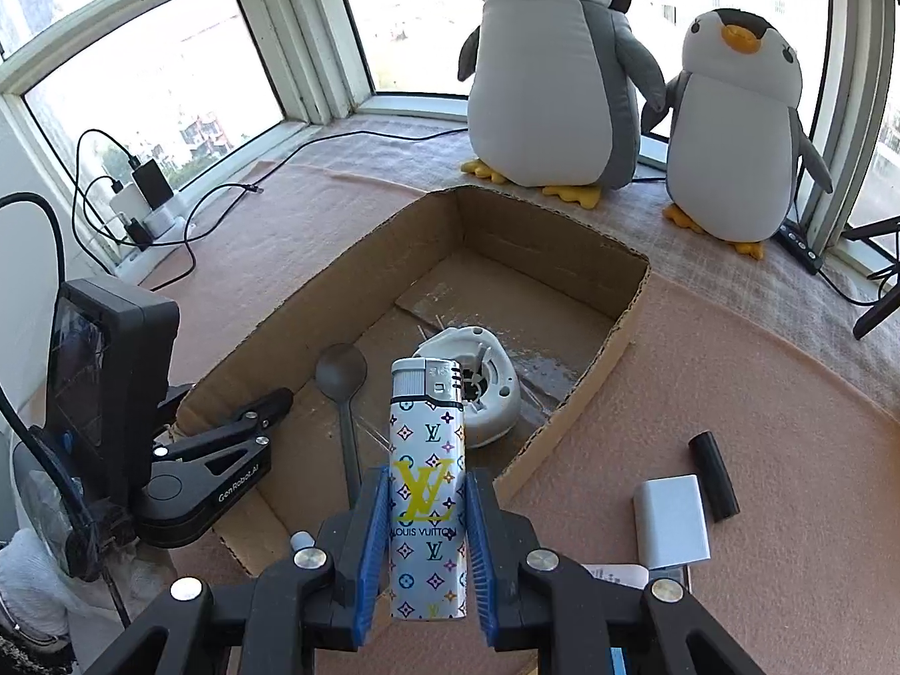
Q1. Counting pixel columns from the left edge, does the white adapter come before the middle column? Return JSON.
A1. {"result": "no"}

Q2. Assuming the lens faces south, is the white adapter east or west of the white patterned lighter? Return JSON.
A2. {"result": "west"}

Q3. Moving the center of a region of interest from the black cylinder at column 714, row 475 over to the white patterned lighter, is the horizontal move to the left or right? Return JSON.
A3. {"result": "left"}

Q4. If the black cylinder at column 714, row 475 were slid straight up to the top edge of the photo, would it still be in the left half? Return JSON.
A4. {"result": "no"}

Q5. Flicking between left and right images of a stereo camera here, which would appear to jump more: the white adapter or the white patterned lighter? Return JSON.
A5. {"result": "the white patterned lighter"}

